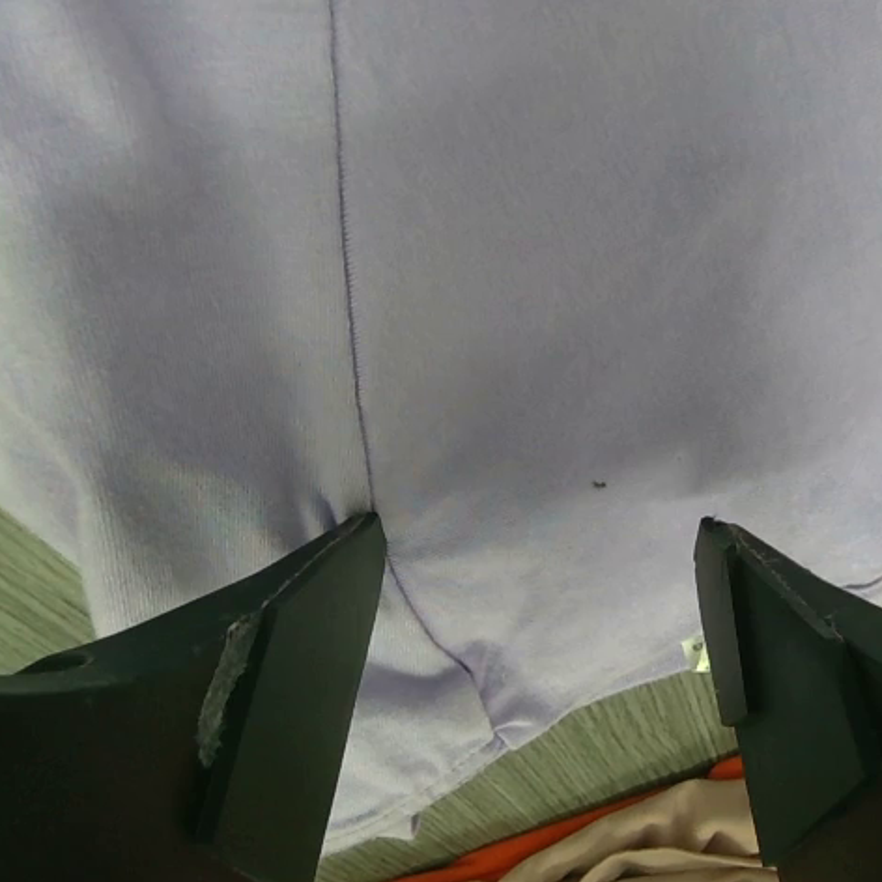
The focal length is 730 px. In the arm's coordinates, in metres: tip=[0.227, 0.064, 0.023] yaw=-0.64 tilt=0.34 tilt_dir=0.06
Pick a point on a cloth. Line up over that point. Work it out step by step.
Cloth: at (785, 270)
Going straight down, the gripper lands at: (531, 522)
Offset right in the image ≈ 0.050 m
Offset up in the image ≈ 0.050 m
Image right, in the arm's axes = (cos(yaw), sin(yaw)) = (cos(-0.64), sin(-0.64)) = (0.802, -0.597)
Image up, in the arm's axes = (-sin(yaw), cos(yaw)) = (0.597, 0.802)
Move = offset right · image right + offset up · image up = 0.050 · (0.802, -0.597) + 0.050 · (0.597, 0.802) = (0.070, 0.010) m
Goal = tip + move = (0.227, 0.064) + (0.070, 0.010) = (0.297, 0.074) m
Length of the move = √(0.070² + 0.010²) = 0.071 m
Lined up before the move (within 0.02 m)? 0.071 ≥ 0.02, so no
